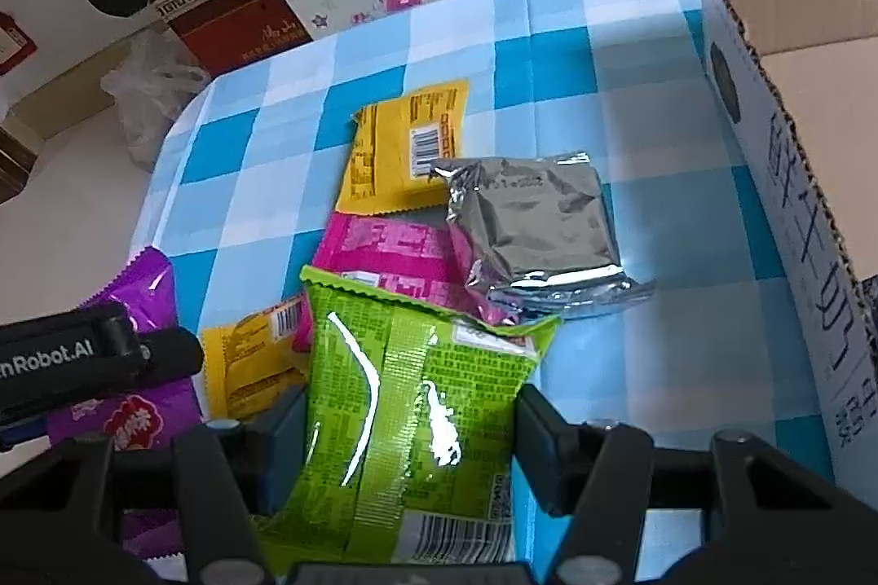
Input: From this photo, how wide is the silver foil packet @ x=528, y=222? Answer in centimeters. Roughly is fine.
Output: approx. 6 cm
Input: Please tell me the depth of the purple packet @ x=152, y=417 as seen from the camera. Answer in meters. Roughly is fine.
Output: approx. 0.18 m
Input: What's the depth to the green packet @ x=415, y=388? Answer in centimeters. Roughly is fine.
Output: approx. 13 cm
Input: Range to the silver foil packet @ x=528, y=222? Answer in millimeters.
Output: approx. 219 mm
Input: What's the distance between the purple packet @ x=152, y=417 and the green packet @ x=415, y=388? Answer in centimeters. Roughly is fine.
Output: approx. 10 cm
